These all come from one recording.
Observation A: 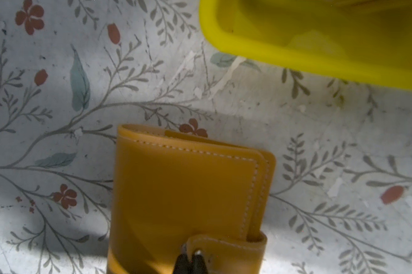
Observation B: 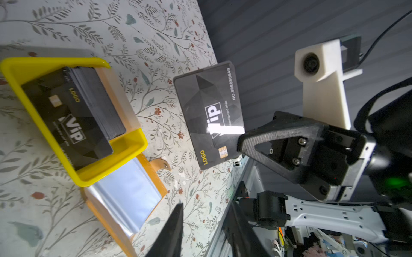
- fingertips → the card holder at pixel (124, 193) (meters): 0.17
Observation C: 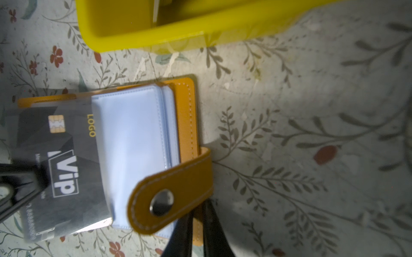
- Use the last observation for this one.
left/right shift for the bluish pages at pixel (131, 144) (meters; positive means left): 0.04
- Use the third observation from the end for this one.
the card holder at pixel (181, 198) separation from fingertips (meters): 0.03
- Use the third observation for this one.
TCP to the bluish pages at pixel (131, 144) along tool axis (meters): 0.02
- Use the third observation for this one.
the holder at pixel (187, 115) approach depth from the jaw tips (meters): 0.02
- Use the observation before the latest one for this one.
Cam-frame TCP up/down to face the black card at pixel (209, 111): up
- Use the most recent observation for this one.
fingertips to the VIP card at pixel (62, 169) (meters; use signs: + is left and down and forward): (0.09, -0.02, 0.02)
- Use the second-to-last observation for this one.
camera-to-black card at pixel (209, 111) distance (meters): 0.13
